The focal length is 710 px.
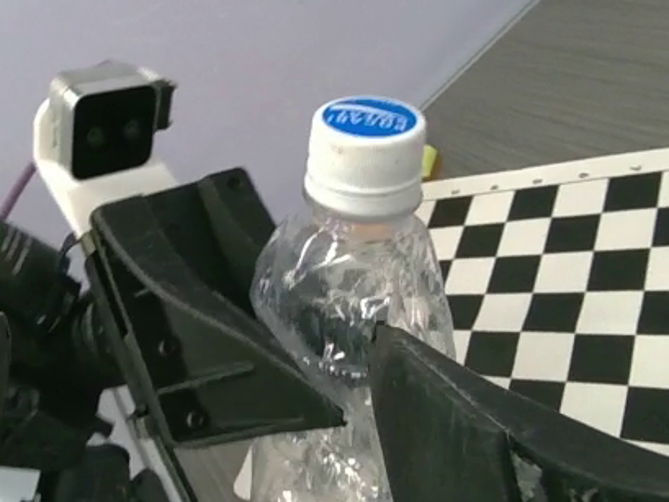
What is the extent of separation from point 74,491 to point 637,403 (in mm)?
367

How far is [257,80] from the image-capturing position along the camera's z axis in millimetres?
772

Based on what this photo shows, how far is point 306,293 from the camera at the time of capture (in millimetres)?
215

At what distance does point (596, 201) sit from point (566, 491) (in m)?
0.545

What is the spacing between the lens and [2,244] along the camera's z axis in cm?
31.8

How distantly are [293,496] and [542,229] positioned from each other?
397mm

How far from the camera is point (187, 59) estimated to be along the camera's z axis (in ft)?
2.373

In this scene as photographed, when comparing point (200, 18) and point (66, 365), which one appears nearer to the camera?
point (66, 365)

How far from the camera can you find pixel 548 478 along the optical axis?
79 mm

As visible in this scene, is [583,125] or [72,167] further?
[583,125]

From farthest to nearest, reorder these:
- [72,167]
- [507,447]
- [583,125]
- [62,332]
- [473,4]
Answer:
[473,4] > [583,125] > [62,332] > [72,167] > [507,447]

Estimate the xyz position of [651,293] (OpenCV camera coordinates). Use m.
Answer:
(0.205, 0.028, 0.514)

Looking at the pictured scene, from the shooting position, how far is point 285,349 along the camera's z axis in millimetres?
234

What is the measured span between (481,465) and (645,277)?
0.468 m

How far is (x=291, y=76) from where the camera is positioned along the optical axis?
791 millimetres

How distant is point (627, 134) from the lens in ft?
2.033

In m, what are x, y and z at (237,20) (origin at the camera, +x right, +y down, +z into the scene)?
(-0.103, -0.241, 0.736)

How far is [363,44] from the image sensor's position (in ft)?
2.694

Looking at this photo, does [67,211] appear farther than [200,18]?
No

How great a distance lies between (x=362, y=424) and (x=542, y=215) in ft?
1.363

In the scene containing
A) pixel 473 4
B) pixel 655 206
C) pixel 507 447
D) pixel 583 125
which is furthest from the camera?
pixel 473 4

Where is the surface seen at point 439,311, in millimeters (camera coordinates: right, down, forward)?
(30, 18, 222)

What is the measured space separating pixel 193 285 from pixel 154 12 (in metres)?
0.517
